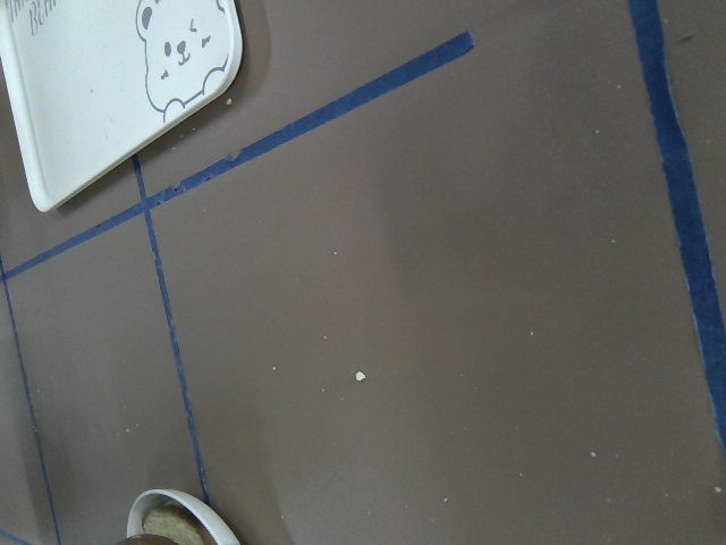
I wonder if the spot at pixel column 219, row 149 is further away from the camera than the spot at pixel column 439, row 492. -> Yes.
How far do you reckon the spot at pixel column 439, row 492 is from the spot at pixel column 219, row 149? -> 10.8 in.
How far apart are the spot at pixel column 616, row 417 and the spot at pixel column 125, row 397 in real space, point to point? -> 18.2 in.
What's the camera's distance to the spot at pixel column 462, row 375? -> 11.0 in.
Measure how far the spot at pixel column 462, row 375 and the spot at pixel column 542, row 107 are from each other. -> 5.5 in.
